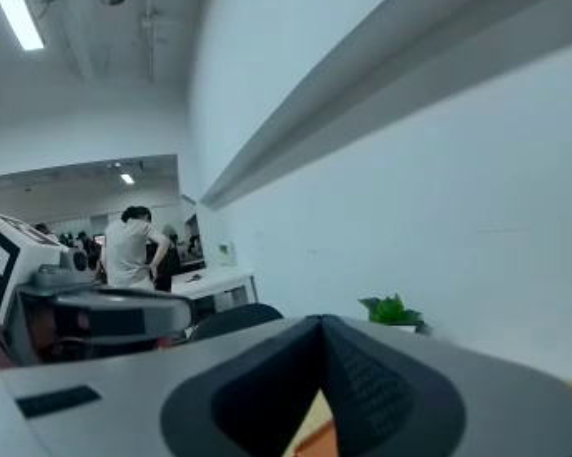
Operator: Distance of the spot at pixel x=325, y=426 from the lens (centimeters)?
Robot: 37 cm
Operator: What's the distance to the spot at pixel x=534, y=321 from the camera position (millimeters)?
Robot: 328 mm
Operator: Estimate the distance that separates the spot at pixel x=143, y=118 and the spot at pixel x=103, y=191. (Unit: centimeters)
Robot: 257 cm
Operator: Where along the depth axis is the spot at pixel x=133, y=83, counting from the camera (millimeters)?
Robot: 3010 mm
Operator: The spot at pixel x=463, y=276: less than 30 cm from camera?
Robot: Nope
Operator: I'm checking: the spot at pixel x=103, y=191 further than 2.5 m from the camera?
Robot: Yep
